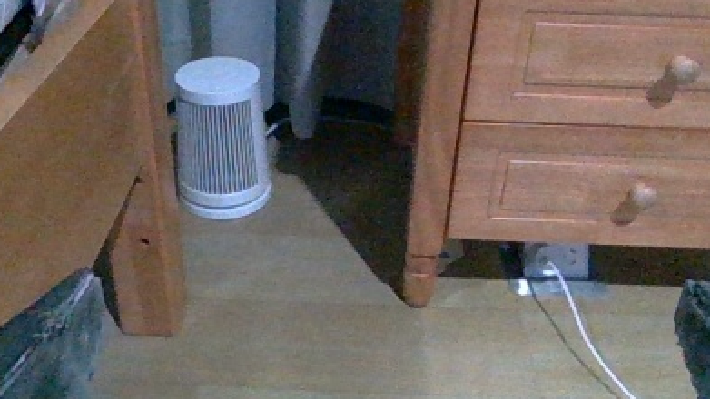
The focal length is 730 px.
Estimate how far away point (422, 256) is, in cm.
78.9
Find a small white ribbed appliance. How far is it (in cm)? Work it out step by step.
Position in the image: (226, 184)
Edge pixels: (222, 56), (225, 218)
Span in pixels = √((225 - 222)² + (218 - 56)²) = 162 px
Actual span ≈ 21.2 cm
Depth = focal length × actual span / span in pixels = 730 × 21.2 / 162 = 95.5 cm
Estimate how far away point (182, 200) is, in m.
0.98
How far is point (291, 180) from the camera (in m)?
1.05
